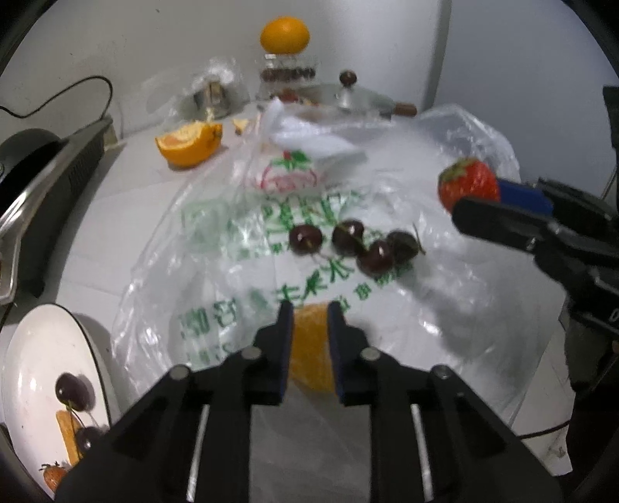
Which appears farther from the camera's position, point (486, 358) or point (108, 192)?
point (108, 192)

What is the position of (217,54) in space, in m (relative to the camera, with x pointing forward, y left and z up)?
(0.369, 0.205, 0.439)

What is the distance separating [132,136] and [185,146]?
0.333 metres

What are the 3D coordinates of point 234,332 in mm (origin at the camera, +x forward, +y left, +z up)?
(144, 49, -54)

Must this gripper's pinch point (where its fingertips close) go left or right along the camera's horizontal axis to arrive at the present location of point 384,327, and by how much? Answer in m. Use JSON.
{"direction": "right", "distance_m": 0.053}

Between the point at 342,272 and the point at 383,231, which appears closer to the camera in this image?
the point at 342,272

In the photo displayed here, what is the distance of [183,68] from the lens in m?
0.358

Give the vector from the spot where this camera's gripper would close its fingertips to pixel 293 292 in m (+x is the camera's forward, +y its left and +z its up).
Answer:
(0.037, 0.011, 0.004)

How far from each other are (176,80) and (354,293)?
0.566 m

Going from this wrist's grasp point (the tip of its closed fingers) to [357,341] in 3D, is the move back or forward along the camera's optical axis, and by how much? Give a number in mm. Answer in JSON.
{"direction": "back", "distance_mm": 44}

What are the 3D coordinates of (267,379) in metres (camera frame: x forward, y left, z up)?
(0.069, 0.013, -0.042)

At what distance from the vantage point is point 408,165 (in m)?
0.191

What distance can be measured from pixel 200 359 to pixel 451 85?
0.662 metres

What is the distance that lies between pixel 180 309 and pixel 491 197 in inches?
7.77

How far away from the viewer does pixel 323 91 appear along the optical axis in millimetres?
313

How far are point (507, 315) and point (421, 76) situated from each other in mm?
820

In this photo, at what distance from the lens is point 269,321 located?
151 millimetres

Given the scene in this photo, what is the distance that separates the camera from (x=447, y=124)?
0.537 ft

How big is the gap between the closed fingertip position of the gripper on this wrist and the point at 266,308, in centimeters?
3.9

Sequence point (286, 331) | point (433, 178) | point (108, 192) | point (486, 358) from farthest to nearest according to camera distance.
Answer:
1. point (108, 192)
2. point (433, 178)
3. point (486, 358)
4. point (286, 331)

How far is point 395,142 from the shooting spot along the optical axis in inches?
6.87

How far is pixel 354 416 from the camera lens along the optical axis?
112 mm

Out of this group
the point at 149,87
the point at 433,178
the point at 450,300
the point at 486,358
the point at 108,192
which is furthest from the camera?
the point at 149,87

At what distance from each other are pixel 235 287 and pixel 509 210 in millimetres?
171

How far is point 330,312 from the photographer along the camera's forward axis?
108 mm

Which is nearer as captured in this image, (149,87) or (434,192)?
(434,192)

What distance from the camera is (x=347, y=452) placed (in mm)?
96
